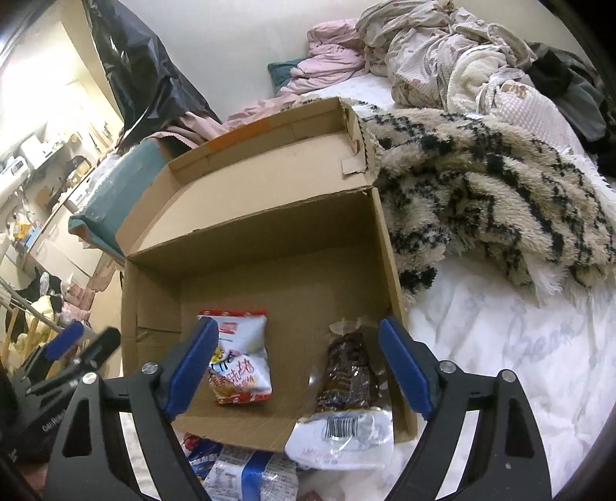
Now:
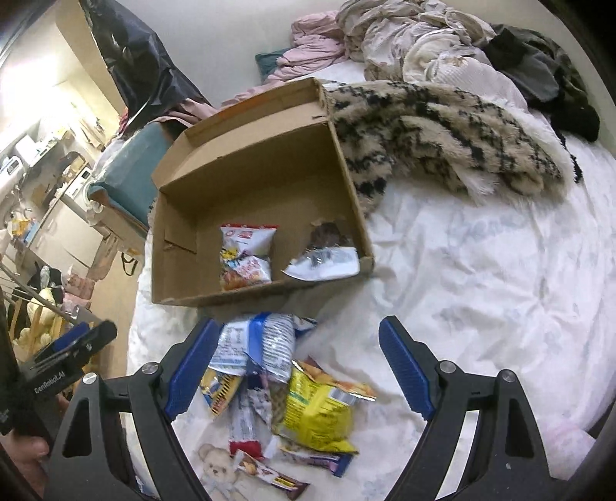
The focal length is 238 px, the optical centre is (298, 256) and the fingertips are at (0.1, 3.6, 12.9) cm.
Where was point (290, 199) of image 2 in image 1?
[301, 283]
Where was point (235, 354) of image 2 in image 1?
[227, 494]
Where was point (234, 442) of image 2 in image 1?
out of view
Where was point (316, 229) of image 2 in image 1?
[336, 343]
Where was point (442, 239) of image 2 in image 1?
[497, 362]
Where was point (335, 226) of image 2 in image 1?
[363, 344]
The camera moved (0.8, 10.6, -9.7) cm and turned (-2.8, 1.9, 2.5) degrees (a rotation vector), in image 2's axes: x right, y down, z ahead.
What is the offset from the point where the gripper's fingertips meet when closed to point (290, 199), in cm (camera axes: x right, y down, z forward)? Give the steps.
In image 1: (301, 283)
Lens distortion: small
With the camera's turn undone = (301, 283) rotated by (2.8, -1.9, -2.5) degrees = (294, 271)
Shift in y = 271 - 199 = 72 px
Pixels from centre = 271 - 256 = 15 px
Depth = (focal length × move down - pixels from centre × move ahead) / shift = (238 × 10.6 - 15 × (-9.7)) / 72 = (2522.8 - (-145.5)) / 72 = 2668.3 / 72 = 37.1 cm
Right of the camera = (x - centre x) × depth / focal length = (290 - 298) × 37.1 / 238 = -1.2 cm
Down from the camera = (y - centre y) × depth / focal length = (199 - 256) × 37.1 / 238 = -8.9 cm
From the fingertips = (right, down, depth) - fingertips = (-1.2, -8.9, 37.1) - (0.1, 3.6, 12.9) = (-1.3, -12.5, 24.2) cm
Between the fingers? no
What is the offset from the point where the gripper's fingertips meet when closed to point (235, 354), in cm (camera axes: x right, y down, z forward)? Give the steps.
In image 1: (227, 494)
Lens distortion: too large to triangulate
Depth ≈ 22.4 cm
Right of the camera ≈ -6.5 cm
Down from the camera ≈ 10.1 cm
From the fingertips = (right, down, depth) - fingertips = (-6.5, 10.1, 22.4) - (0.1, 3.6, 12.9) = (-6.6, 6.5, 9.5) cm
Between the fingers? no
